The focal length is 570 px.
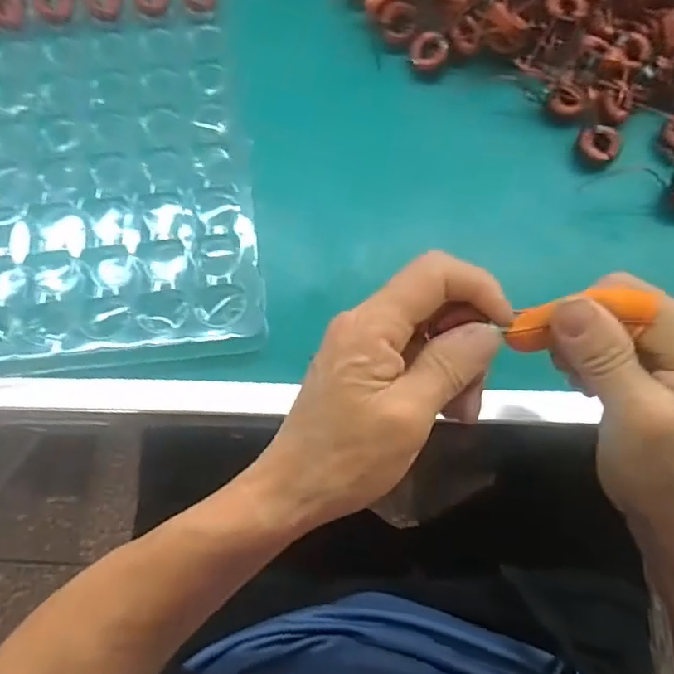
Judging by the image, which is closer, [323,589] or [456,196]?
[456,196]

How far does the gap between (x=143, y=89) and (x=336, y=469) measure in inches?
12.01

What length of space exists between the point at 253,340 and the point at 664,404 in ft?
0.707

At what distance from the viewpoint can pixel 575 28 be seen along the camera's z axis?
37.2 centimetres

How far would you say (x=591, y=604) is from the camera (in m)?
0.473

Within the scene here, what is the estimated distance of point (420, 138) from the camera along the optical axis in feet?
1.317

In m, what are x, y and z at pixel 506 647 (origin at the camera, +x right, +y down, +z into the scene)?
(0.124, 0.227, 0.421)

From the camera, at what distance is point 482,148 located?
39.3 centimetres

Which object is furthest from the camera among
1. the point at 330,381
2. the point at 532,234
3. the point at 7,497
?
the point at 7,497

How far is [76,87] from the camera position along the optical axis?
388mm

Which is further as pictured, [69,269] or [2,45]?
[2,45]

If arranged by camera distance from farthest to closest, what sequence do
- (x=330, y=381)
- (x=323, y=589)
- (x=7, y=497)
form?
1. (x=7, y=497)
2. (x=323, y=589)
3. (x=330, y=381)

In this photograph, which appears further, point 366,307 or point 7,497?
point 7,497

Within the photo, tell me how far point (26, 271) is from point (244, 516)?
21.9 cm

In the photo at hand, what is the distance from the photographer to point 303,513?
0.757 feet

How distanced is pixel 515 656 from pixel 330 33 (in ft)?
1.517

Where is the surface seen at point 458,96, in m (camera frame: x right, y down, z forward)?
(0.084, -0.167, 0.400)

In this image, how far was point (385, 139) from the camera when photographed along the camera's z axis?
40.2cm

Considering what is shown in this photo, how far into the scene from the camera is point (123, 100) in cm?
38.3

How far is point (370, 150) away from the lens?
40.3cm

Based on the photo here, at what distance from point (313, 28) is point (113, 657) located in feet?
1.310

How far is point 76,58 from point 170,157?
0.356 feet

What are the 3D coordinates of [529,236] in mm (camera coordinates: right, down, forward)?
(126, -66, 381)
